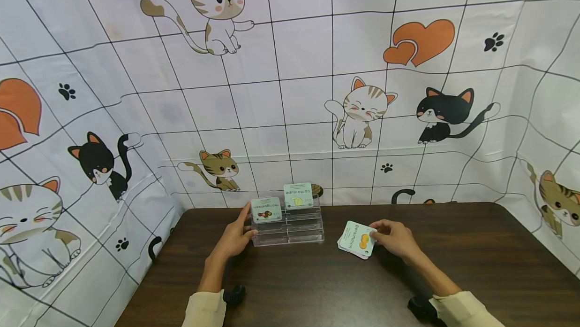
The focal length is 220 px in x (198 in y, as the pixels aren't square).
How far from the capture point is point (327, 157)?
0.627m

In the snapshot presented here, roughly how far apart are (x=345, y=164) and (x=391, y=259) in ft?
0.941

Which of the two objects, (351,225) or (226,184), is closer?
(351,225)

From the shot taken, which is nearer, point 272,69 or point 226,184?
point 272,69

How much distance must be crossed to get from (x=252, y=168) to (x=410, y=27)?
51.6 cm

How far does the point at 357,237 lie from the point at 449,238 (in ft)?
0.775

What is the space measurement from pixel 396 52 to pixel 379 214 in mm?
493

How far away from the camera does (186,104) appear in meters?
0.563

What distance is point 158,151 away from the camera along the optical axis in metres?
0.653

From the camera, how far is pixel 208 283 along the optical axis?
1.530 feet

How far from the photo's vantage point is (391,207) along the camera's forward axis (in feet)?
2.338

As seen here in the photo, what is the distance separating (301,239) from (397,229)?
0.249m

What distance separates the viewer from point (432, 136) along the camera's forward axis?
57.8 centimetres

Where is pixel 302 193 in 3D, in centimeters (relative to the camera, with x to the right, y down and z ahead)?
(3.6, 9.8, 65.3)

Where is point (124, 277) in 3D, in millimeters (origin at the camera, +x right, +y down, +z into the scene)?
(-395, 301, 527)

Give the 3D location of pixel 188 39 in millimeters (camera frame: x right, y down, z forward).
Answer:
(-216, -290, 474)

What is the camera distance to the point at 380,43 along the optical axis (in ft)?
1.539

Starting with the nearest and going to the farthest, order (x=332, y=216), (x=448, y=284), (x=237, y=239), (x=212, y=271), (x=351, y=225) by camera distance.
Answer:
(x=448, y=284) → (x=212, y=271) → (x=237, y=239) → (x=351, y=225) → (x=332, y=216)

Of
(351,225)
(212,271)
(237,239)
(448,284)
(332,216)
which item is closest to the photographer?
(448,284)

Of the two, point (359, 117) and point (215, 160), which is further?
point (215, 160)

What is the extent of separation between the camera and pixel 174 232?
2.297 ft

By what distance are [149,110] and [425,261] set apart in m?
0.752

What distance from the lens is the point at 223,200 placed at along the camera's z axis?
0.748 meters
